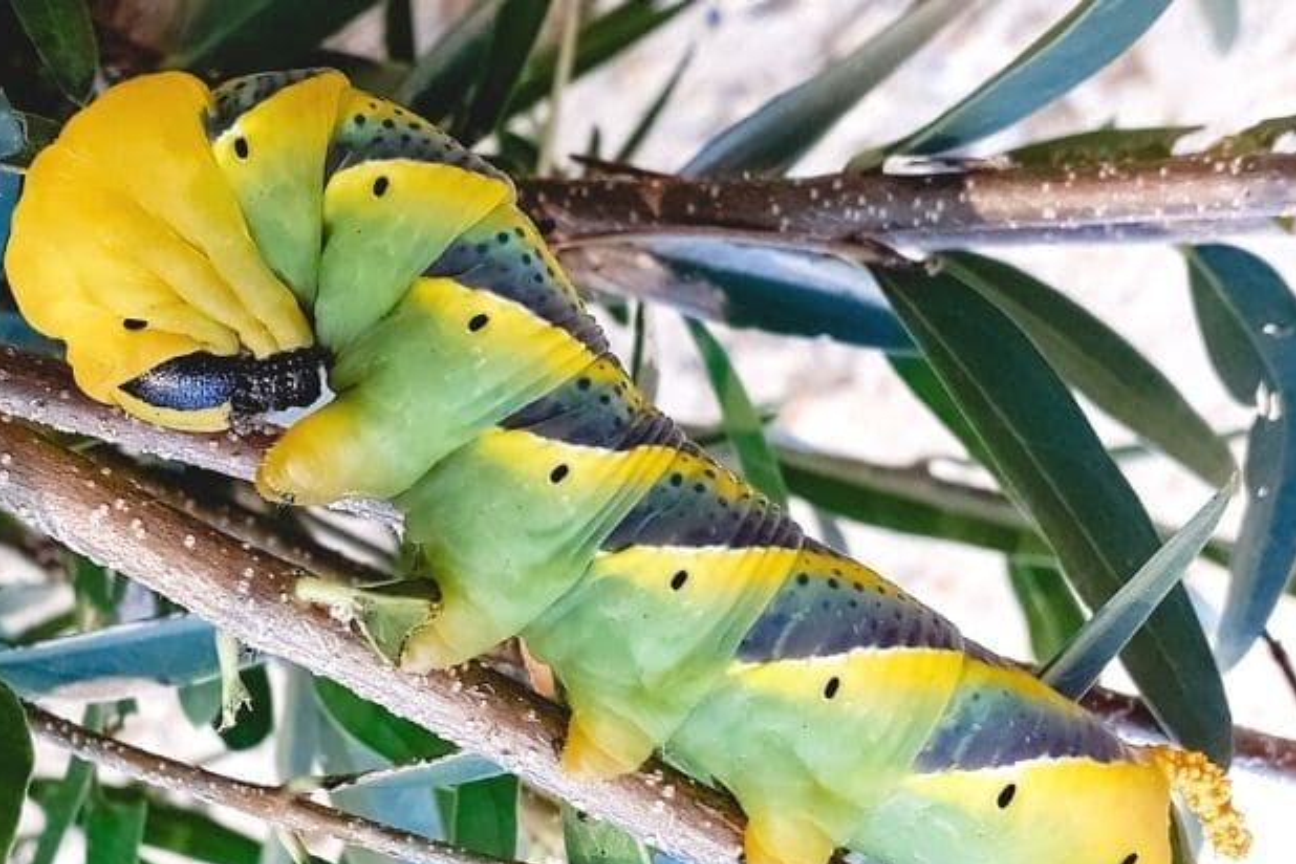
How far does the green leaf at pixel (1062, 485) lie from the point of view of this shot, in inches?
7.0 in

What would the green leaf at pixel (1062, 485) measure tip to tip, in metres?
0.044 m

